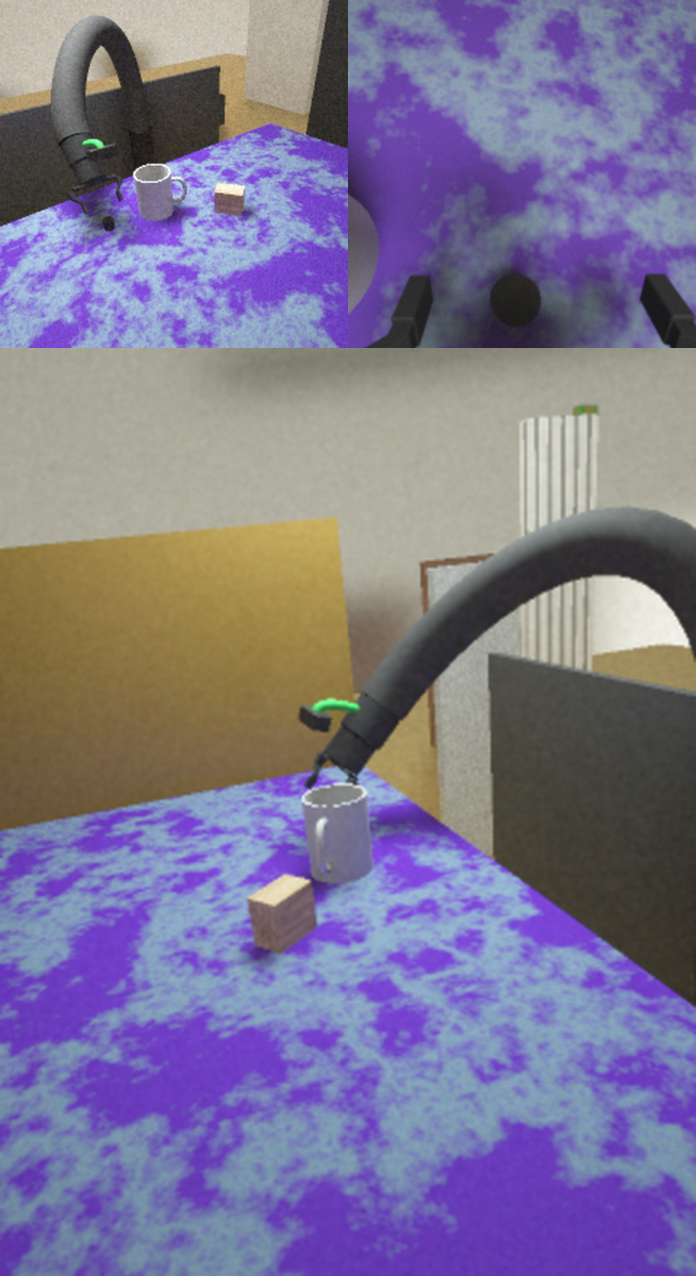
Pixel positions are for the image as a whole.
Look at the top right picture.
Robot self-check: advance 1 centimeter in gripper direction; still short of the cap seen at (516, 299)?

Yep

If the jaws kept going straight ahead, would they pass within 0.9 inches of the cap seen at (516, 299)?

Nope

